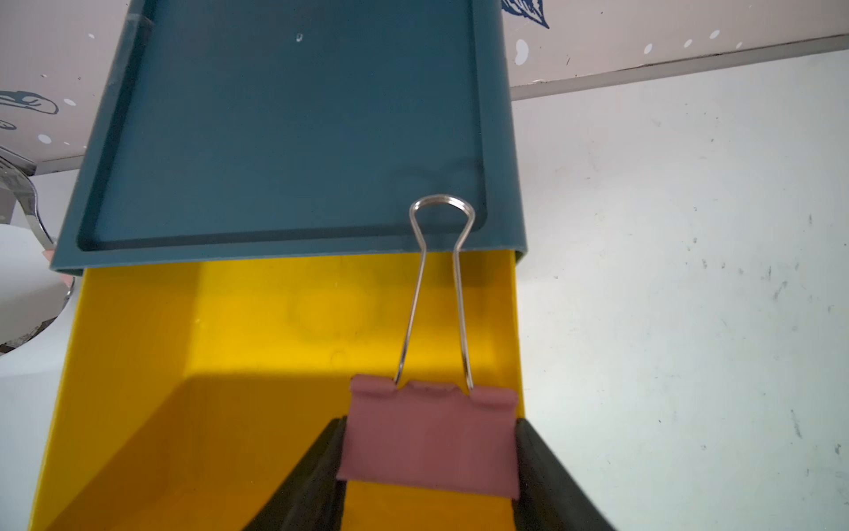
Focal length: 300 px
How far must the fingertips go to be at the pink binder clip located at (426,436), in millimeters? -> 11 mm
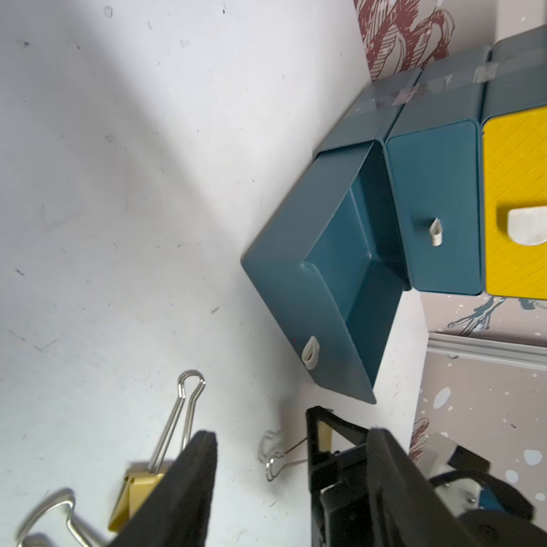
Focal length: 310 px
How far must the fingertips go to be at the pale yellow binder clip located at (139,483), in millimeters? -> 130 mm
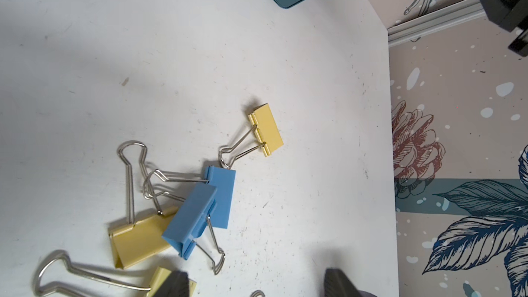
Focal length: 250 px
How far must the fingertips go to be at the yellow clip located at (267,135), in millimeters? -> 199 mm
